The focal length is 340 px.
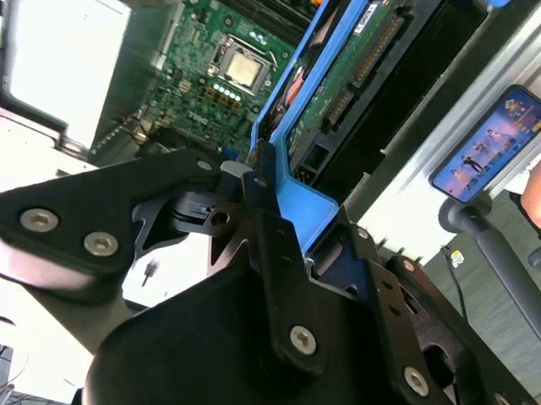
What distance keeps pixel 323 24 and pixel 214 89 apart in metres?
0.252

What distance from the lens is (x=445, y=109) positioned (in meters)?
0.272

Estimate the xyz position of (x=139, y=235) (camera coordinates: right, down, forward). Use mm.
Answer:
(-35, 10, 90)

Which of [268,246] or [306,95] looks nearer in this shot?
[268,246]

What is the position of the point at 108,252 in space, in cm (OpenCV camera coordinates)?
(-3.2, 1.0, 6.6)

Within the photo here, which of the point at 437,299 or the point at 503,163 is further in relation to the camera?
the point at 503,163

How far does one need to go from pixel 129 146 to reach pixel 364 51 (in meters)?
0.330

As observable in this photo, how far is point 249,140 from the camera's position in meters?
0.453

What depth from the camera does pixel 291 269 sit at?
0.264 ft

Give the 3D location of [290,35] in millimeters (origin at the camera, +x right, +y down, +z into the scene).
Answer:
(24, -189, 380)

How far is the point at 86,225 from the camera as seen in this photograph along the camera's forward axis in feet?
0.225

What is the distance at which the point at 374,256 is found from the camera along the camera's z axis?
11.4 centimetres

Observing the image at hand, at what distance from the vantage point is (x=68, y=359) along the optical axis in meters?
0.062

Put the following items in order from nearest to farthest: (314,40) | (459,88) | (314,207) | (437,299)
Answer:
1. (437,299)
2. (314,207)
3. (314,40)
4. (459,88)

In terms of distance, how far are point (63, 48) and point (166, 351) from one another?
0.292m

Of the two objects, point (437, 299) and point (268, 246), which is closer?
point (268, 246)

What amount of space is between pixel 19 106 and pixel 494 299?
2.176 metres

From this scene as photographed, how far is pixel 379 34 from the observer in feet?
0.358

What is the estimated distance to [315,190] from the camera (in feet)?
0.444

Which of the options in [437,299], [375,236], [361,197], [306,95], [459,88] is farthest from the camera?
[375,236]

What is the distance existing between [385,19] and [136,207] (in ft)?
0.316

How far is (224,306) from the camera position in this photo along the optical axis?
71 millimetres
